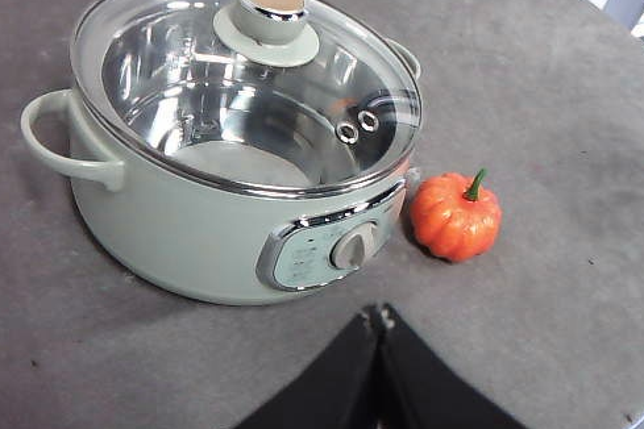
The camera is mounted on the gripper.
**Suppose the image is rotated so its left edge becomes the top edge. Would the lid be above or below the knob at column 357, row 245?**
Above

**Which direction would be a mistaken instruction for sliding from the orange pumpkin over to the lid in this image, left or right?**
Right

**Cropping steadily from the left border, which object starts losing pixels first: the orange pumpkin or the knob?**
The knob

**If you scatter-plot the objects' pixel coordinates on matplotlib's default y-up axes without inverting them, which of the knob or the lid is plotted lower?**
The lid

